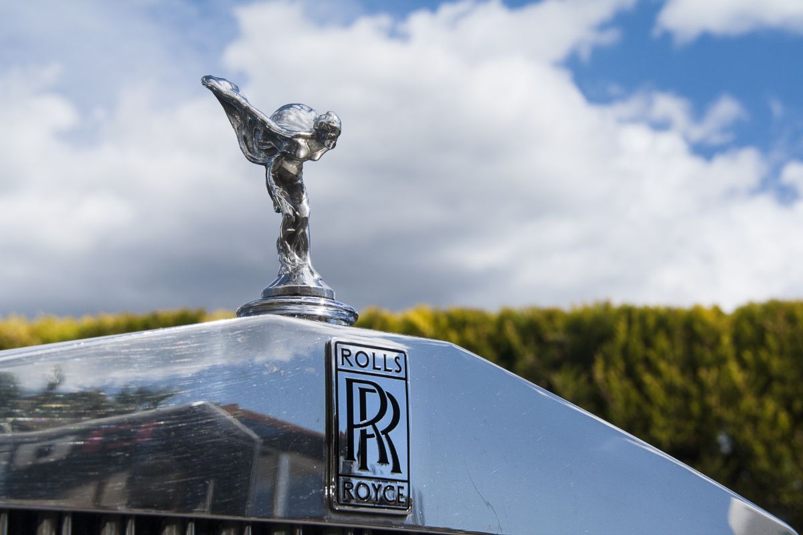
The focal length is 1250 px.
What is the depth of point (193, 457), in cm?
39.6
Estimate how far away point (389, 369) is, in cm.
43.5
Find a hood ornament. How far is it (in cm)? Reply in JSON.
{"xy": [288, 199], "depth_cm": 48.9}
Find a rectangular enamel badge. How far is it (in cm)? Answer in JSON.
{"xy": [369, 429], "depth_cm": 42.0}
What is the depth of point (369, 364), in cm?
43.1
